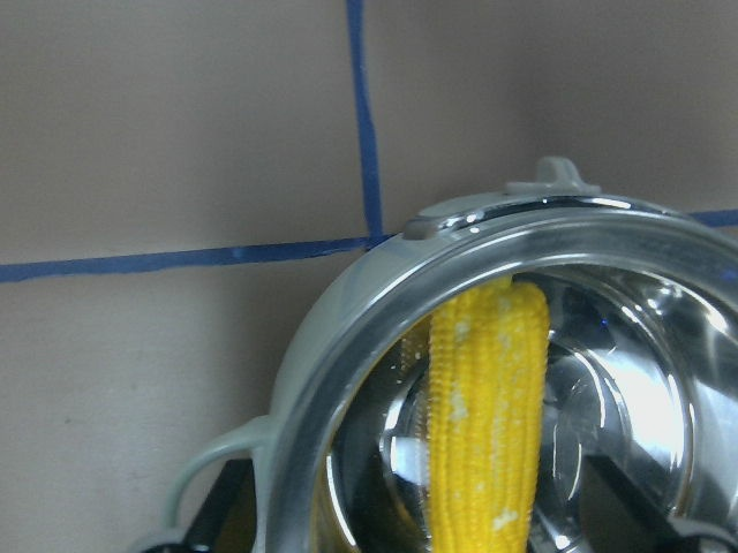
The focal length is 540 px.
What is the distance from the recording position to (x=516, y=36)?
0.918 ft

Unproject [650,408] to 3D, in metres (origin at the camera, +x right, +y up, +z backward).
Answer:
(0.143, -0.070, -0.283)

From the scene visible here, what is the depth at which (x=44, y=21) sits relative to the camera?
0.860 feet

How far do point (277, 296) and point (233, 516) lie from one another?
17.0 cm

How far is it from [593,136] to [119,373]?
0.277 m

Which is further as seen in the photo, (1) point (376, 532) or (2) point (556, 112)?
(2) point (556, 112)

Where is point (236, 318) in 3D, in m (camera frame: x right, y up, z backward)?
(-0.073, -0.022, -0.278)

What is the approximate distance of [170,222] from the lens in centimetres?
27.4

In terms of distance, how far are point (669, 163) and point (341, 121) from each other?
0.587 ft

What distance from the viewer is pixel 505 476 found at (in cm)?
22.8

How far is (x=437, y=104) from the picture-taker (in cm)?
27.8

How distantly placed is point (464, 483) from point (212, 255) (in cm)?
16.3

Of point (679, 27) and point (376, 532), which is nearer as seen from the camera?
point (376, 532)

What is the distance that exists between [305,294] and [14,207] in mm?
149

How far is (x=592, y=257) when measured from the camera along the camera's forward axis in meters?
0.186

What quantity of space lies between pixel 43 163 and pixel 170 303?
0.092m

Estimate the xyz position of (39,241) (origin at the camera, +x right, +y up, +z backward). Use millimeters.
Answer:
(-170, 17, -269)

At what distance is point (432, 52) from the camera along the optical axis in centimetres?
27.7

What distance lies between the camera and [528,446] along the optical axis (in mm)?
231

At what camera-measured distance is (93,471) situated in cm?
27.6
